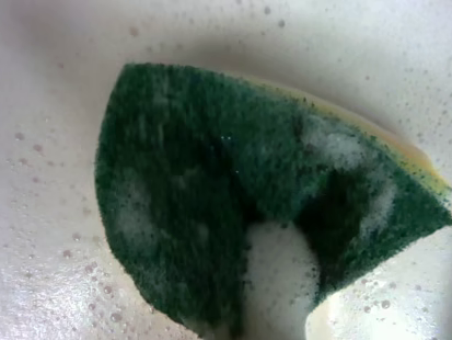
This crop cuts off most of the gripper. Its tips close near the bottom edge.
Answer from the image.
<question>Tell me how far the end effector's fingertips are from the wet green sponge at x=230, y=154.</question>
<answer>4.6 cm</answer>
